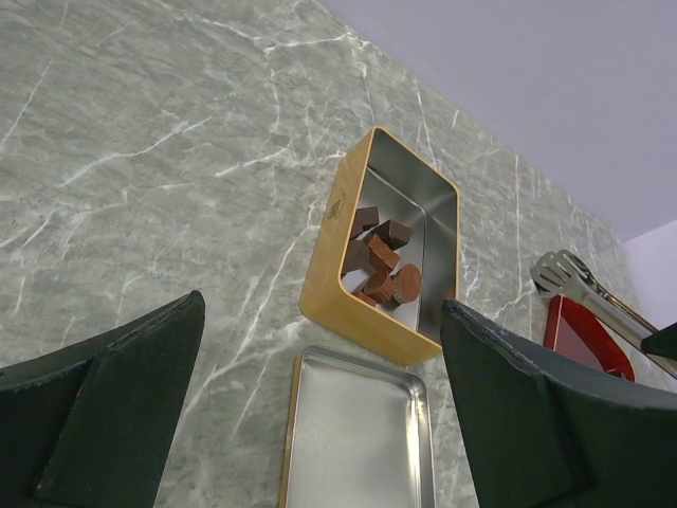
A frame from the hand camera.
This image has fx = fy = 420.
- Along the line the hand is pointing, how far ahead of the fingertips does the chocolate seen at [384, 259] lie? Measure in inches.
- Looking down the gripper's axis, the fingertips are behind the chocolate seen at [384, 259] by 5.7 inches.
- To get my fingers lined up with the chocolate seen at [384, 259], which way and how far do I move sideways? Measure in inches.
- I need to move sideways to line up with the chocolate seen at [384, 259], and the move is 1.8 inches right.
